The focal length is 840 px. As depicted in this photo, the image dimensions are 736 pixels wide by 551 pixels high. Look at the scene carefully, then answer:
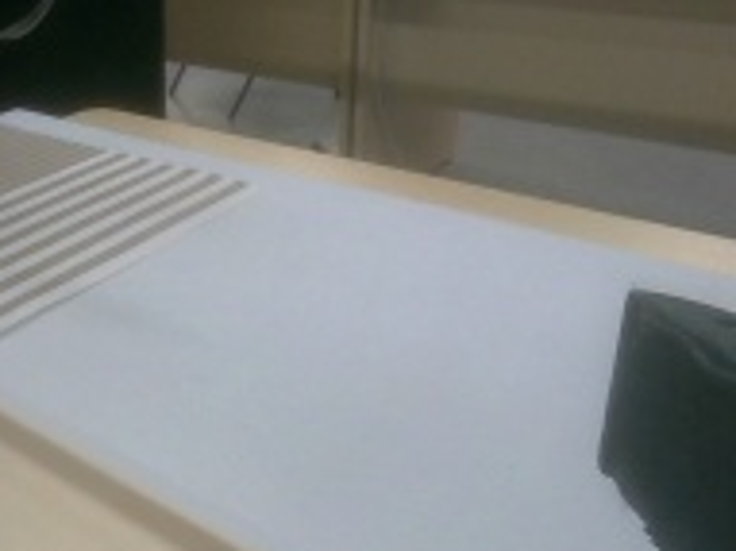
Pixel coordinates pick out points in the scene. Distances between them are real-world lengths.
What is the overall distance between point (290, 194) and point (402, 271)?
0.117 m

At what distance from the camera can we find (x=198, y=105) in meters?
1.354

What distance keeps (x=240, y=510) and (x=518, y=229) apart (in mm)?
288

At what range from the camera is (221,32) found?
1.264 m

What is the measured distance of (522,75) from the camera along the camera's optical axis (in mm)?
1104

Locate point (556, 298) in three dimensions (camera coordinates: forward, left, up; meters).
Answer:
(0.458, -0.093, -0.012)

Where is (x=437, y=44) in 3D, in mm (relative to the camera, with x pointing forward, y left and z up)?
(1135, -85, 303)

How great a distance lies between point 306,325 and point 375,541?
14.0 centimetres

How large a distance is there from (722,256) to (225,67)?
0.907m

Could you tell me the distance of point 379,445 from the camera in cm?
34.0

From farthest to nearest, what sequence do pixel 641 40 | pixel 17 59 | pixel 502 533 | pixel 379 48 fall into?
pixel 379 48
pixel 641 40
pixel 17 59
pixel 502 533

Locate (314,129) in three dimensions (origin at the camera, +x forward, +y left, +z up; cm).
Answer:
(127.8, 8.5, 22.1)

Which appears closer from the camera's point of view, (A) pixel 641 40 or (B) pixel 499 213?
(B) pixel 499 213

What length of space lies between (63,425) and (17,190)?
0.255 meters

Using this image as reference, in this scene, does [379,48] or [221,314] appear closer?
[221,314]

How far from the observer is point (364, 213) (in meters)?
0.532

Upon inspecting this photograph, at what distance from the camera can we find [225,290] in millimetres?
435

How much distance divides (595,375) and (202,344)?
0.176m

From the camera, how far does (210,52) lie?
4.210ft

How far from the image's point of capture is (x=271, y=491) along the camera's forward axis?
1.017 ft

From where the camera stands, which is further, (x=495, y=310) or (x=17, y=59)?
(x=17, y=59)

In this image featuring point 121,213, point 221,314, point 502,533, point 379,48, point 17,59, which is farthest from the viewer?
point 379,48

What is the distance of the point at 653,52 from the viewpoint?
3.386ft
